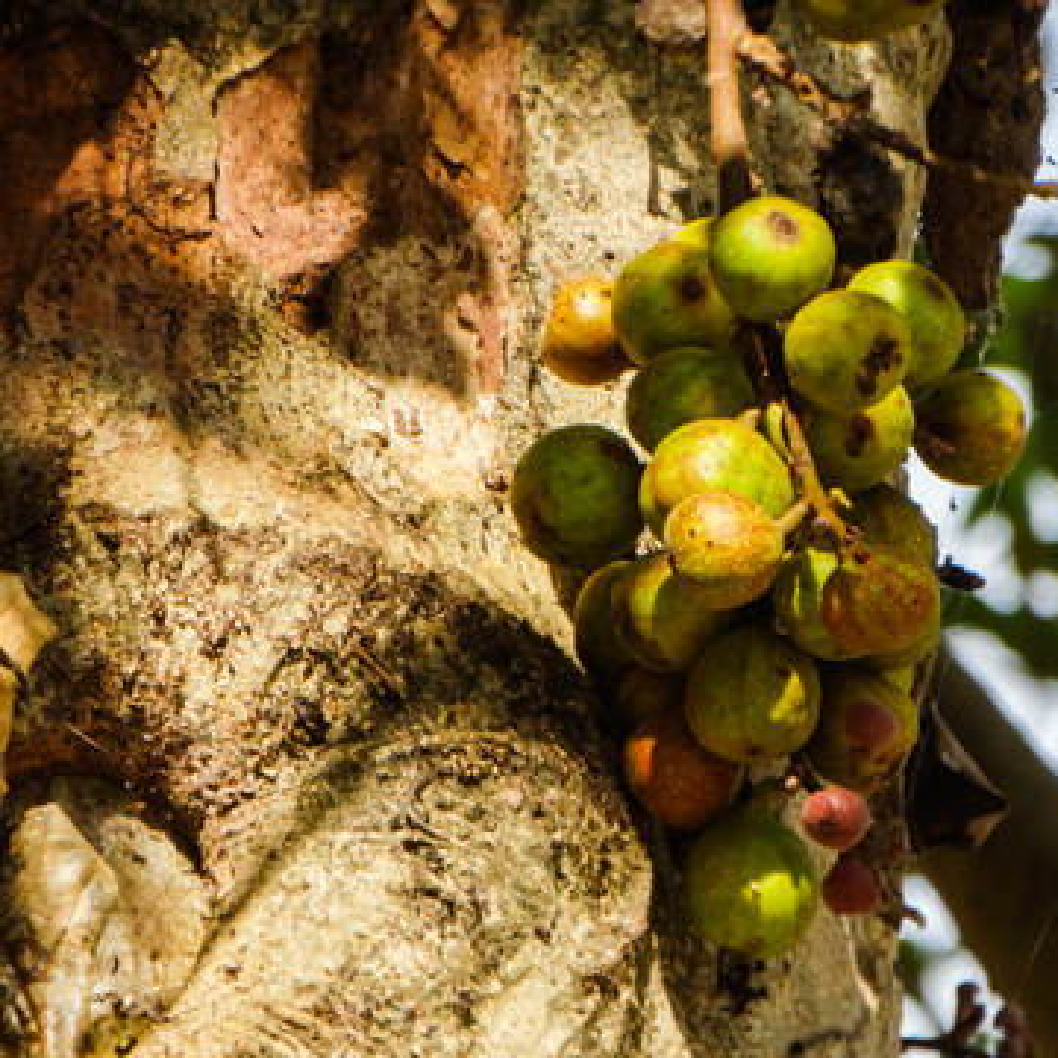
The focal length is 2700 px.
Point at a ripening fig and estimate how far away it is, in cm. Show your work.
Position in the image: (712, 468)
Opposite edges: (642, 477), (786, 465)
Size in pixels = √((786 − 642)² + (477 − 465)²) = 144 px
Actual size ≈ 3.3 cm
Depth = focal length × actual size / size in pixels = 2700 × 3.3 / 144 = 61.9 cm
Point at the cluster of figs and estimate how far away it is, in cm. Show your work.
Position in the image: (759, 545)
Opposite edges: (759, 198), (759, 956)
Size in pixels = 956 − 198 = 758 px
Actual size ≈ 17.8 cm
Depth = focal length × actual size / size in pixels = 2700 × 17.8 / 758 = 63.4 cm
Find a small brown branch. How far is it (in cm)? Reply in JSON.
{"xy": [868, 124], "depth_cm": 64.9}
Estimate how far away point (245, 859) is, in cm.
62.9
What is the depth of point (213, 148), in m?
0.72
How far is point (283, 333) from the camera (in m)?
0.70
